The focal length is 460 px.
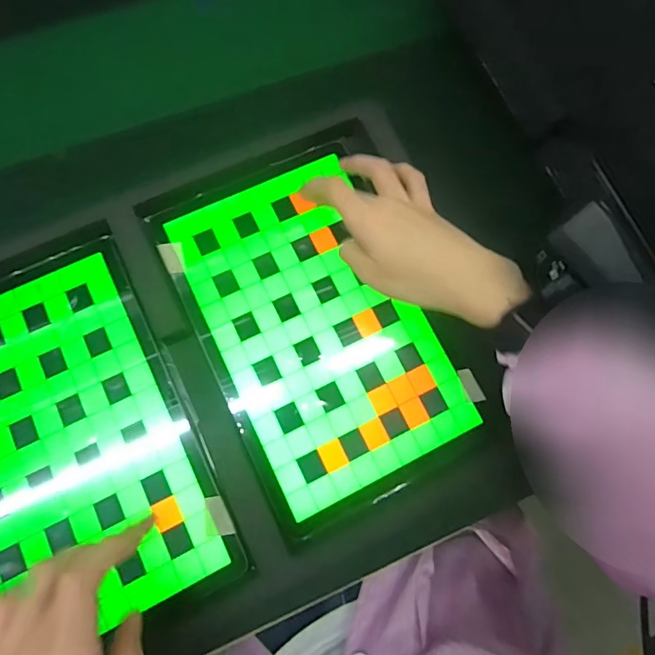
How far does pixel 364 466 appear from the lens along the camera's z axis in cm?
32.5

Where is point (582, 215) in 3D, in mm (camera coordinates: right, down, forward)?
(128, -56, 234)

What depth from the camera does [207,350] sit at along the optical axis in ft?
1.077

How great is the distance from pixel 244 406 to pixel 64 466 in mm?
123

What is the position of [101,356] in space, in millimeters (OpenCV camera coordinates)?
(-159, 20, 323)

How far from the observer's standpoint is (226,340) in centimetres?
33.3

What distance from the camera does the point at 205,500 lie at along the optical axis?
0.310 metres

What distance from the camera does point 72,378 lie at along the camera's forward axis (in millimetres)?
318

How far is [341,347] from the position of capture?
0.340 meters

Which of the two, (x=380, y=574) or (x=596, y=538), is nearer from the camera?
(x=596, y=538)

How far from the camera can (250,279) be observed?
0.345 meters

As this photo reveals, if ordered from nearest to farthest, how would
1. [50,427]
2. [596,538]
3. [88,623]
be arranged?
[88,623]
[596,538]
[50,427]

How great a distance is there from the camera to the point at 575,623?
547 mm

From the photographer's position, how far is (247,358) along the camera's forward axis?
1.092 feet

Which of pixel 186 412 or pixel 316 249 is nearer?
pixel 186 412

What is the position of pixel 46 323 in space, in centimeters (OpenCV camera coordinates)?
(-20.1, -0.3, 32.5)

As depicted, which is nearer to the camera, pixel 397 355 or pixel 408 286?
pixel 408 286

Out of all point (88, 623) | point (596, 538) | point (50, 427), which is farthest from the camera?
point (50, 427)

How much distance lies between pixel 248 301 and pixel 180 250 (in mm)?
64

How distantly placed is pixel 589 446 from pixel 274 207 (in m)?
0.269

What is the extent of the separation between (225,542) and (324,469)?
79mm

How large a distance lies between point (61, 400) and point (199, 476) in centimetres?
10.9

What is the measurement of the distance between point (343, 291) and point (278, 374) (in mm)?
78
